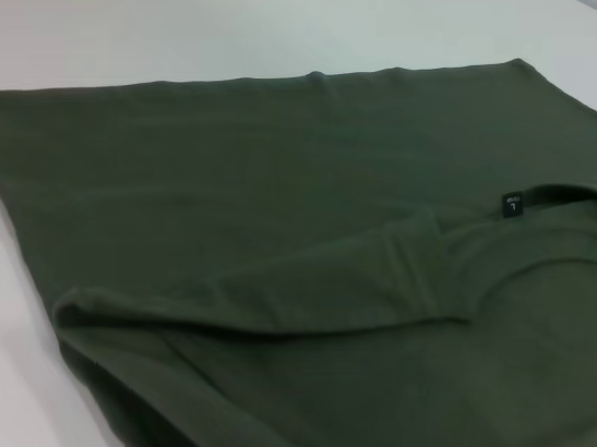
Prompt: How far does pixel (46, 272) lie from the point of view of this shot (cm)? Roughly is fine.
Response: 31cm

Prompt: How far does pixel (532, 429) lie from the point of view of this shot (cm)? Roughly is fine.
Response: 29cm

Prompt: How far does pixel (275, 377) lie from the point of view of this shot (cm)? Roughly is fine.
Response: 28cm

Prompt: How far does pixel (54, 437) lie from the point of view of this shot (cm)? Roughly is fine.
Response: 24cm

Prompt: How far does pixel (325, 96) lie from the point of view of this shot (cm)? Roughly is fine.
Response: 53cm

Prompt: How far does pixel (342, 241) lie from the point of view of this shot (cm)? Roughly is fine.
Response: 37cm

